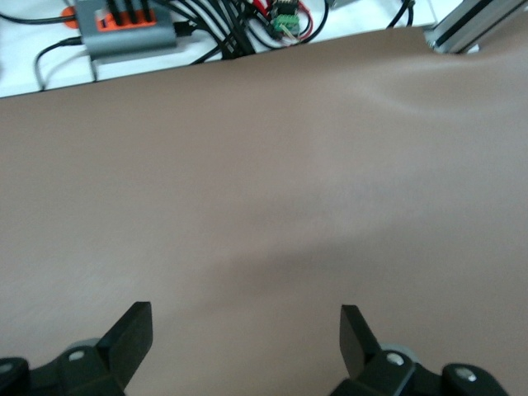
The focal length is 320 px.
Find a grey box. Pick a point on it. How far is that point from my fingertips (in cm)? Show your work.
Where the fingertips would meet: pixel (246, 322), depth ~ 16.4 cm
Grey box: pixel (124, 33), depth ~ 33.5 cm
Forward = object depth - fingertip depth = 33.5 - 16.4 = 17.1 cm
Right of the fingertips ~ -14.0 cm
Down from the fingertips ~ -24.0 cm
Total distance = sqrt(forward**2 + right**2 + down**2) = sqrt(17.1**2 + (-14.0)**2 + (-24.0)**2) = 32.6 cm
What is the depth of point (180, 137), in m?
0.35
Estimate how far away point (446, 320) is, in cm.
36.7
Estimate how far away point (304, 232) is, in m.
0.35
